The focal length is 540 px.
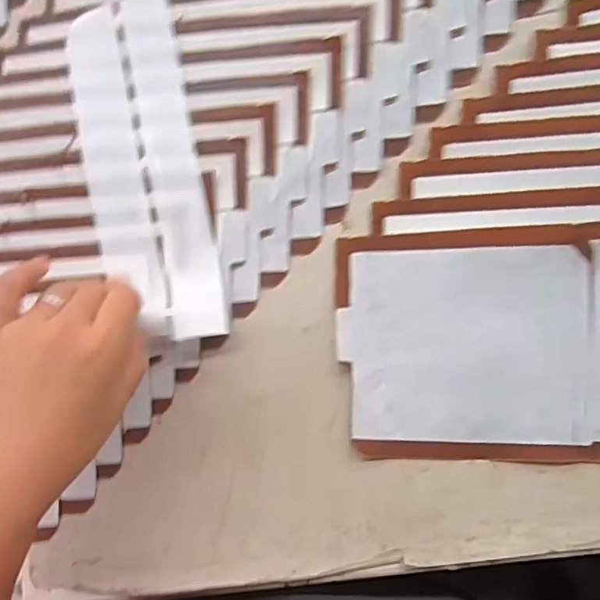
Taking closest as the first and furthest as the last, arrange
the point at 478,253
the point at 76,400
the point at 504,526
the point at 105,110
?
the point at 76,400 → the point at 504,526 → the point at 478,253 → the point at 105,110

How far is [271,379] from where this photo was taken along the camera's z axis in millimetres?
311

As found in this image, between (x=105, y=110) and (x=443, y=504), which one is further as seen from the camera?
(x=105, y=110)

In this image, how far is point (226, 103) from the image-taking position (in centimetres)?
33.9

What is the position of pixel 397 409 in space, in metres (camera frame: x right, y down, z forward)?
(0.053, 0.063, 0.296)

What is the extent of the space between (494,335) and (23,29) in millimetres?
358

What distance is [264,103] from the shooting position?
0.34 m

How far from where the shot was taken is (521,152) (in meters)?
0.32

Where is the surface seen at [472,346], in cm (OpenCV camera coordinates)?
(9.3, 2.8, 30.1)

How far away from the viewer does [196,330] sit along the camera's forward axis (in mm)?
309

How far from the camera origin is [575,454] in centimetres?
28.5

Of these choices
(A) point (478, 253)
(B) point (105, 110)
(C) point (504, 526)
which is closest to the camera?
(C) point (504, 526)

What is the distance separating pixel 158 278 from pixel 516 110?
0.22m

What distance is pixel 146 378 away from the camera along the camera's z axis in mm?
314

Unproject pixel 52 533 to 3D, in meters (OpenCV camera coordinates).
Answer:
(-0.152, 0.143, 0.298)

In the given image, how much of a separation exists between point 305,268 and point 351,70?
117 millimetres

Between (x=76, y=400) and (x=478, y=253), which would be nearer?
(x=76, y=400)

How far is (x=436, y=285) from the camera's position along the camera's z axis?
30.8 cm

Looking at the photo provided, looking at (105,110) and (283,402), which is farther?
(105,110)

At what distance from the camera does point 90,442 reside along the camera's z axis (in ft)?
0.82

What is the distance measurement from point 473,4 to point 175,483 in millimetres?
326

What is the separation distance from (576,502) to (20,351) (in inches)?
11.30

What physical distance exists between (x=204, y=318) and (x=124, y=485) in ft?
0.37
